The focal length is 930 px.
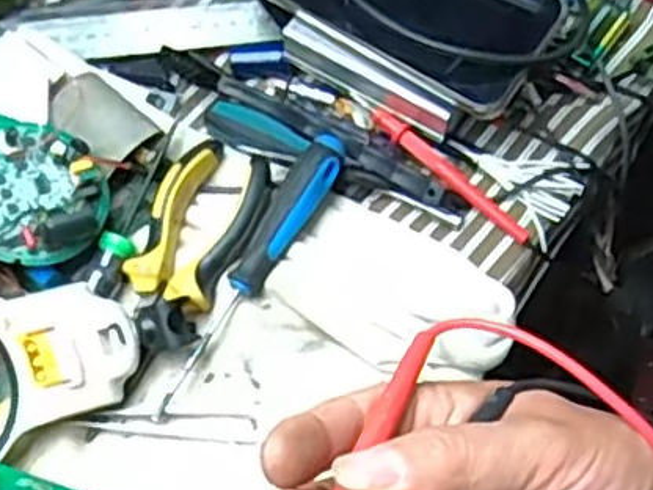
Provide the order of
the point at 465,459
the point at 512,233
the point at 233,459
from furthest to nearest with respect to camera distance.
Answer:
1. the point at 512,233
2. the point at 233,459
3. the point at 465,459

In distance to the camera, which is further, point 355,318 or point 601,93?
point 601,93

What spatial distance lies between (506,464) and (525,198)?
0.273m

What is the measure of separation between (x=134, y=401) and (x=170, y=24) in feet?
0.728

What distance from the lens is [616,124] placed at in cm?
53.1

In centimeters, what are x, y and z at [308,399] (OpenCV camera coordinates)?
(-0.9, 7.6, 45.3)

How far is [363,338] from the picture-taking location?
0.454 metres

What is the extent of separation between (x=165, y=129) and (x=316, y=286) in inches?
4.62

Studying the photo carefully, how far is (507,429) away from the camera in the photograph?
0.262 metres

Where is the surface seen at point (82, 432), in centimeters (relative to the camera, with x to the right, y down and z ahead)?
(-11.8, 9.2, 46.1)

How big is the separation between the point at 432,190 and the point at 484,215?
35 mm

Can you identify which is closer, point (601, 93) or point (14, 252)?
point (14, 252)

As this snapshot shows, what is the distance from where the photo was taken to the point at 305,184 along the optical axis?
48.0cm

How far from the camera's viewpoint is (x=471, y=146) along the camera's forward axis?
515mm

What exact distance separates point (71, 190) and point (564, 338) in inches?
26.81

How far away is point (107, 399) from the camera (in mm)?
442

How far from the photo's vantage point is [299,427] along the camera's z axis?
0.253 meters

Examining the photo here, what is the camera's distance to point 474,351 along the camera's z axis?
1.499 ft

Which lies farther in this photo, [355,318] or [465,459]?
[355,318]

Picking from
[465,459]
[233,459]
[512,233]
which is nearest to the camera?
[465,459]

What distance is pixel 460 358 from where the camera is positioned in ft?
1.493

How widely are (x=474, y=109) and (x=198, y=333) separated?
0.181m

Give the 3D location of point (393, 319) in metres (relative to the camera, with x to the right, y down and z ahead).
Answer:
(0.033, 0.037, 0.458)
